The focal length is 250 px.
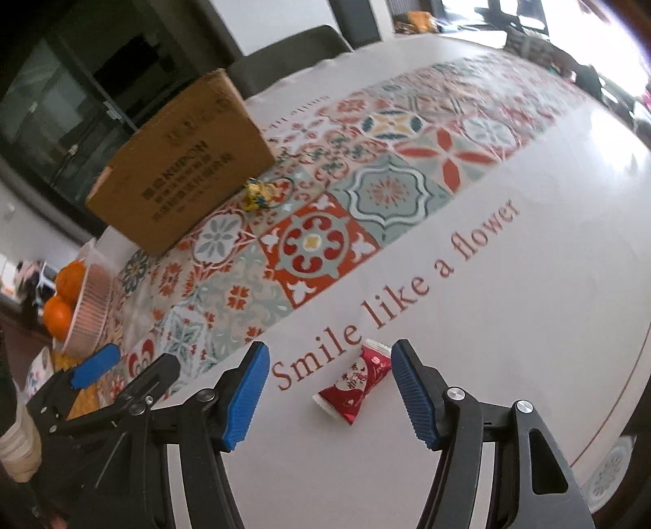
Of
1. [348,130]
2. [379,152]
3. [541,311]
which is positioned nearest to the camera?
[541,311]

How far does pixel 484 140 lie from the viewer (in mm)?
230

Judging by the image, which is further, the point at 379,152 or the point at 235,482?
the point at 379,152

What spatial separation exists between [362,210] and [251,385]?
0.642 feet

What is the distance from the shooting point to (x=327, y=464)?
153 millimetres

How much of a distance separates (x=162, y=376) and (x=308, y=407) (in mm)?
111

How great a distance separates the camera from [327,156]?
290 millimetres

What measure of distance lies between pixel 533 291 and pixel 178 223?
40.7 cm

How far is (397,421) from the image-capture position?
15.4cm

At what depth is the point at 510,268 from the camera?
0.17 metres

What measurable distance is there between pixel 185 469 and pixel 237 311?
7.89 inches

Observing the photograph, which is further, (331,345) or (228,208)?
(228,208)

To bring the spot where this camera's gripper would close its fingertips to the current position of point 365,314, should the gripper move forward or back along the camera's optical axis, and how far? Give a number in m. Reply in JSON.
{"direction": "forward", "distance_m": 0.065}

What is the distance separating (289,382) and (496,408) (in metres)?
0.16

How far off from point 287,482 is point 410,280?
0.20m

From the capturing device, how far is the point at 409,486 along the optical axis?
0.422 ft

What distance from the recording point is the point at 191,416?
0.199ft

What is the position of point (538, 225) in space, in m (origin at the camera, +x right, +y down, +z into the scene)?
(0.199, -0.052, 0.172)

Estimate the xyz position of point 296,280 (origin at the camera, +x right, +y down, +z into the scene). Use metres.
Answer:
(-0.029, 0.000, 0.227)

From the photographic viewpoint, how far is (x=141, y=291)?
30.9 centimetres

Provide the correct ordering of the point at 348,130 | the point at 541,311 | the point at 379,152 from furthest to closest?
the point at 348,130
the point at 379,152
the point at 541,311

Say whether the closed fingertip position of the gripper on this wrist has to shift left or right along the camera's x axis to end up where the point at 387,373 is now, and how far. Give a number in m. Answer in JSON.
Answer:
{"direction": "right", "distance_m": 0.042}

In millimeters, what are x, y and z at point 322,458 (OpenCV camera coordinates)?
(-5, 136, 157)

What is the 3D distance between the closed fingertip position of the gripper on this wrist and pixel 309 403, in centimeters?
7.8

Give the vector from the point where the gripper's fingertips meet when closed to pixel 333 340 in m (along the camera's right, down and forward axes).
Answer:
(0.002, 0.011, 0.065)

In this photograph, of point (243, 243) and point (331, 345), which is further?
point (243, 243)

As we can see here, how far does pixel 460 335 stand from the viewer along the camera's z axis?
0.17 m
